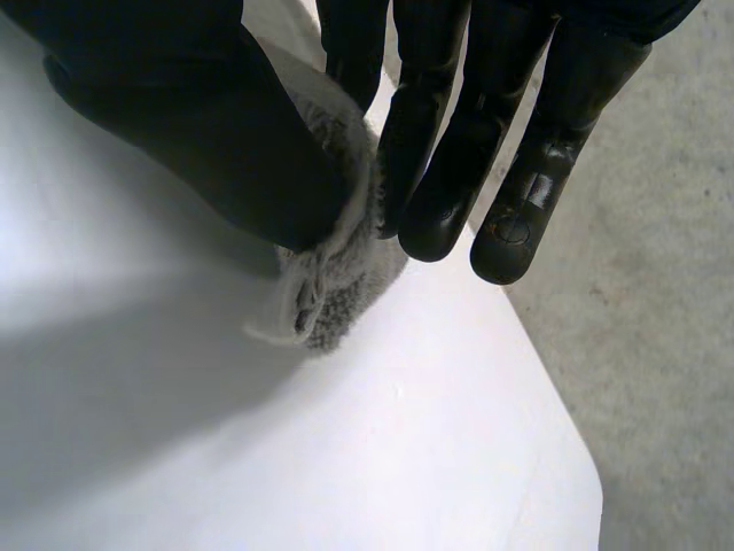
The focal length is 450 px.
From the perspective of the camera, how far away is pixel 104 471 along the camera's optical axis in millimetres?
166

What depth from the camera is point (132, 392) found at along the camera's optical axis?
0.18m

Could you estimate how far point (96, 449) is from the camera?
0.546ft

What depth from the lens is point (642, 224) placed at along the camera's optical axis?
1.809 feet

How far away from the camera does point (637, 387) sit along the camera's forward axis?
58.2 cm

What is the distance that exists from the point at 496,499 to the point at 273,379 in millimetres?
236

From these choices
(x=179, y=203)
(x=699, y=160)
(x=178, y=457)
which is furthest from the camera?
(x=699, y=160)

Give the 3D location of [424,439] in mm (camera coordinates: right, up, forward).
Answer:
(45, -120, 324)

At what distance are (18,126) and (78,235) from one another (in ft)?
0.18

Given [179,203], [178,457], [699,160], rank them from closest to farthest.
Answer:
[178,457] < [179,203] < [699,160]

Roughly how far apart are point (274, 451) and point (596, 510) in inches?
20.12

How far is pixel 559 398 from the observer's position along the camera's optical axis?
2.041 feet

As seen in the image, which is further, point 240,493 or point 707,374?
point 707,374

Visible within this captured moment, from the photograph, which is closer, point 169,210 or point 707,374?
point 169,210

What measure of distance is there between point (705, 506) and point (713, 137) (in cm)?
44.9

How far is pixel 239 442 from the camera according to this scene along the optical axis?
21.2 cm

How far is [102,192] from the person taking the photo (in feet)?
0.70

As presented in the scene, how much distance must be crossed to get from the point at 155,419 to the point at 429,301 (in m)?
0.29

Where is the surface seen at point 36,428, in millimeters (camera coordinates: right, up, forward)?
(-113, -54, 155)

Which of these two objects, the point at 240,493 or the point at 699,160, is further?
the point at 699,160

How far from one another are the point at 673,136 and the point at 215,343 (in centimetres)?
56.2

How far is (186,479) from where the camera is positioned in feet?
0.61

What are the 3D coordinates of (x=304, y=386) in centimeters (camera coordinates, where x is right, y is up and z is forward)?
(-3.3, -6.6, 25.9)
